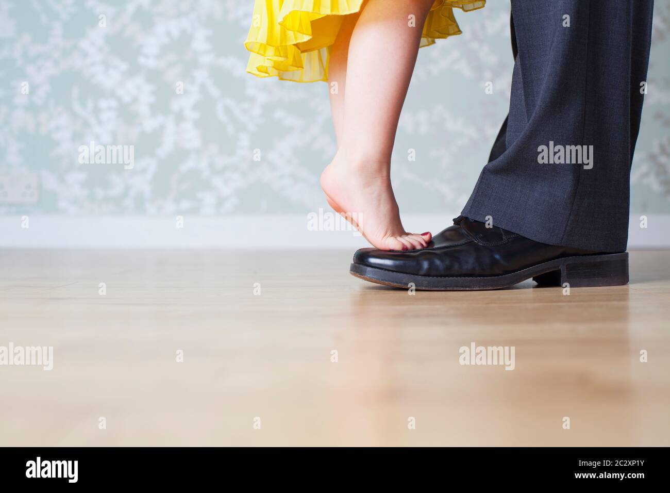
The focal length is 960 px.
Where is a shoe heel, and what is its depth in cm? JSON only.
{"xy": [589, 272], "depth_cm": 106.9}
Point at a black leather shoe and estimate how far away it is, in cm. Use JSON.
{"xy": [488, 262], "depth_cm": 104.4}
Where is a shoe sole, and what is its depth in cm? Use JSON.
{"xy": [538, 274], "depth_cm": 105.8}
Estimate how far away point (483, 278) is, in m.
1.048
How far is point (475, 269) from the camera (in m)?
1.046
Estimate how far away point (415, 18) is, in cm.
108.6
